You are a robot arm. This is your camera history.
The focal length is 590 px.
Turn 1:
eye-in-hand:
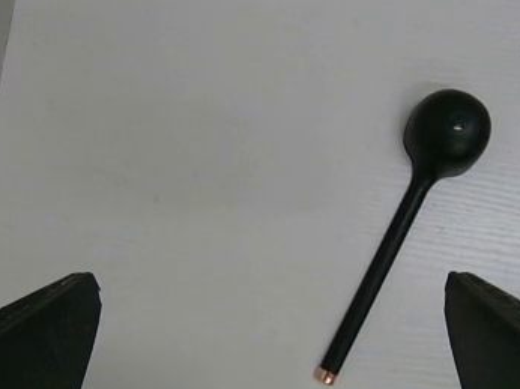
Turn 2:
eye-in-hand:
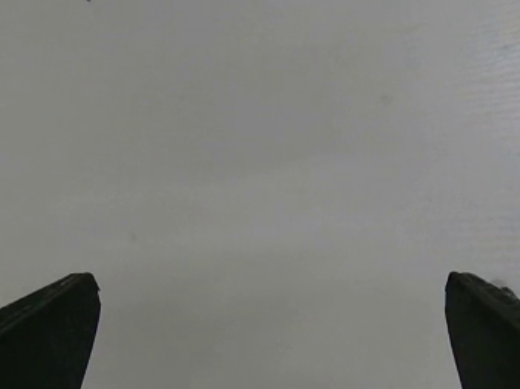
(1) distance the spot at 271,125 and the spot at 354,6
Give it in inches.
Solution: ~3 inches
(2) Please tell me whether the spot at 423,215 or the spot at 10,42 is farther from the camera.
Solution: the spot at 10,42
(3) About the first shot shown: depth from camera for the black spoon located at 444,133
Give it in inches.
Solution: ~12 inches
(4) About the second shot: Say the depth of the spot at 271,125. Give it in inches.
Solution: ~12 inches
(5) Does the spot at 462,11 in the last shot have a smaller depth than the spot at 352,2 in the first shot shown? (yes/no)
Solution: yes
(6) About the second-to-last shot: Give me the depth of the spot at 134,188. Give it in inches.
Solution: ~13 inches
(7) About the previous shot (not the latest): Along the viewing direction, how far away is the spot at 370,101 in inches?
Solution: ~13 inches
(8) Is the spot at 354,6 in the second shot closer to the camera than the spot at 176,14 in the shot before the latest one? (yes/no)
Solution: yes
